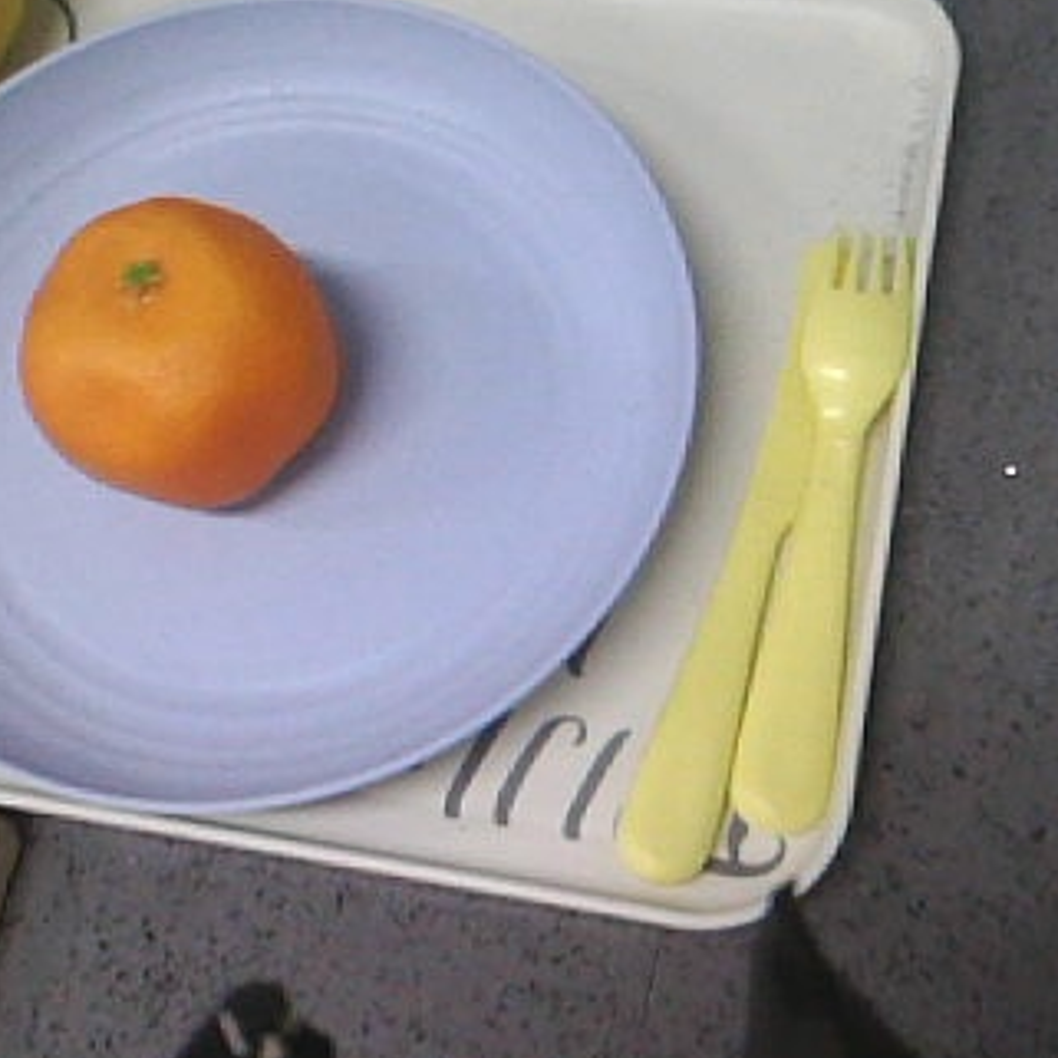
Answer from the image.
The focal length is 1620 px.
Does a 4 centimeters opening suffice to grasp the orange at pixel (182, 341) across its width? nope
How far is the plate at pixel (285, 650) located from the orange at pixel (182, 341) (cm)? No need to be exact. approx. 8 centimeters
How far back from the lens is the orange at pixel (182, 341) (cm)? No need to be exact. approx. 36 centimeters
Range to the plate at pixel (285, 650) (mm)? approx. 402 millimeters
